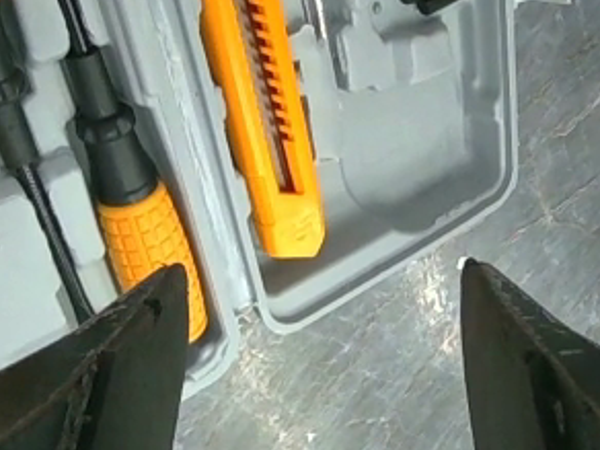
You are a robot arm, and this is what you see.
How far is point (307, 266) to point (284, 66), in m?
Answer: 0.074 metres
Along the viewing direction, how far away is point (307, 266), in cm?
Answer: 27.3 centimetres
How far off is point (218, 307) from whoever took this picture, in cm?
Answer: 24.9 centimetres
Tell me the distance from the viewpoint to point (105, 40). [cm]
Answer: 20.2 centimetres
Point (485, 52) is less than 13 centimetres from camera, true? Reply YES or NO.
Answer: NO
